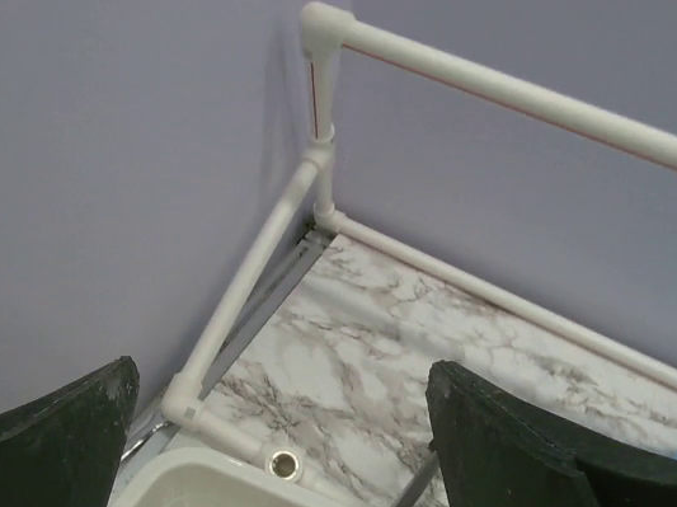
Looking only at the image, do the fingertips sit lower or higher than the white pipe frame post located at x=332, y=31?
Lower

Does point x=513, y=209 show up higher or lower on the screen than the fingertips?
Higher

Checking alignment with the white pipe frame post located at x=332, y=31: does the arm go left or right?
Right

